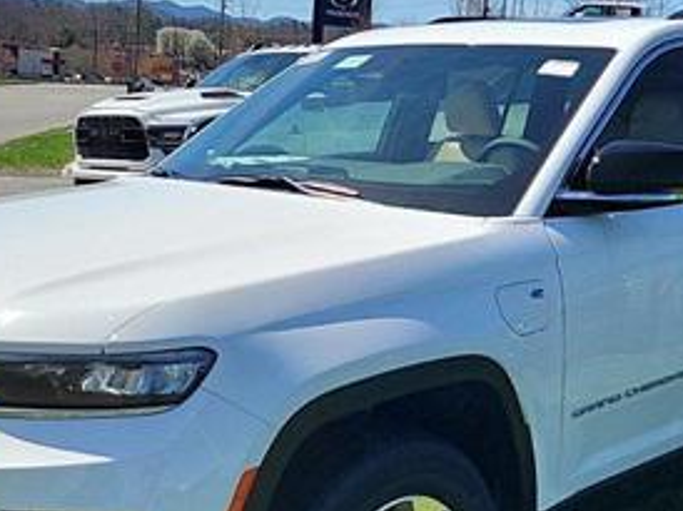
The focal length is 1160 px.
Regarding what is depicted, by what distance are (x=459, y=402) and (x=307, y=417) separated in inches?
24.2

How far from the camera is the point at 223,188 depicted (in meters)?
3.66

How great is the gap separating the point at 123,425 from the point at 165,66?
66001mm

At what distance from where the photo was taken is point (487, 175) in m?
3.39

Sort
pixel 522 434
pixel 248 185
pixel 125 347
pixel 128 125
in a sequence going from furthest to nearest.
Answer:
pixel 128 125 > pixel 248 185 > pixel 522 434 > pixel 125 347

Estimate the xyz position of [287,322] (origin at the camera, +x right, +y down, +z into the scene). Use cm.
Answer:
(-12, 15, 256)

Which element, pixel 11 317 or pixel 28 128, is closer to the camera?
pixel 11 317

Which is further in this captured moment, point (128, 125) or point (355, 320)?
point (128, 125)

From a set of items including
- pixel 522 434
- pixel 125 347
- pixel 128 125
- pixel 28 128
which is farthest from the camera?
pixel 28 128

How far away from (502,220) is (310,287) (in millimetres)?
732

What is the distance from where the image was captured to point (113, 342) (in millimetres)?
2368

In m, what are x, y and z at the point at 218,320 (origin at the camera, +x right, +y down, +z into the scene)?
(-0.26, 0.14, 2.46)

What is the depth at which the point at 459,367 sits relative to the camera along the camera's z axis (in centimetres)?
287

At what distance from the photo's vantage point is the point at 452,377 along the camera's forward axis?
284 centimetres

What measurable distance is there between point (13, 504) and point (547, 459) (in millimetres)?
1492

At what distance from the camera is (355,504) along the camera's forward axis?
2.67m

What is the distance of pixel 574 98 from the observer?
11.6 ft

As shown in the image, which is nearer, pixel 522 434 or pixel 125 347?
pixel 125 347

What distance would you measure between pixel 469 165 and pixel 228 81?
10102 mm

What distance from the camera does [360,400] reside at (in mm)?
2644

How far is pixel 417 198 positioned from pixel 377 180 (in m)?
0.21

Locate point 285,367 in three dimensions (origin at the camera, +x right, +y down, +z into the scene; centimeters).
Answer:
(-12, 24, 251)

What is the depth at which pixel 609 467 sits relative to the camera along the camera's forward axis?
11.4 ft
